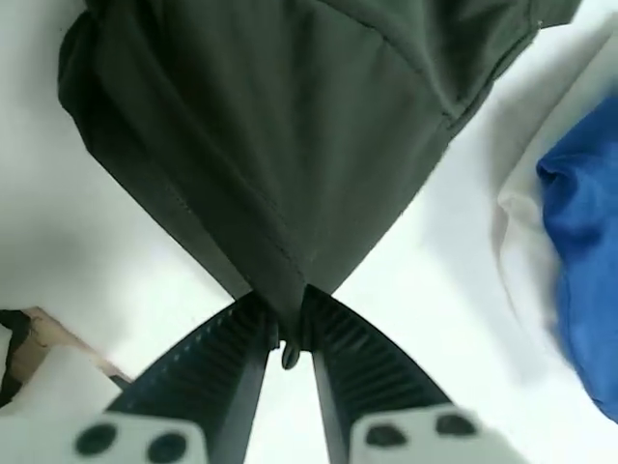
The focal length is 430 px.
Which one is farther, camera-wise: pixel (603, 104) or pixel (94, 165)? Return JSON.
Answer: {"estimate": "pixel (603, 104)"}
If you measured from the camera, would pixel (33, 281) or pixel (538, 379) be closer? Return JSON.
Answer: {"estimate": "pixel (33, 281)"}
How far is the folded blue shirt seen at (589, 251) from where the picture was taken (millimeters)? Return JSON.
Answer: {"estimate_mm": 171}
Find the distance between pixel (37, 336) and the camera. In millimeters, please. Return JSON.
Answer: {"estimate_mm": 167}
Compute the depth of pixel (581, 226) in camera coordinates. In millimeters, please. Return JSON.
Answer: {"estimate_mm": 169}
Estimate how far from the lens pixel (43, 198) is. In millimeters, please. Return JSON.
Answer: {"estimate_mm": 157}
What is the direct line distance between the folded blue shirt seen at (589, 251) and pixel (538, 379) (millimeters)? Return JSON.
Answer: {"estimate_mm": 110}
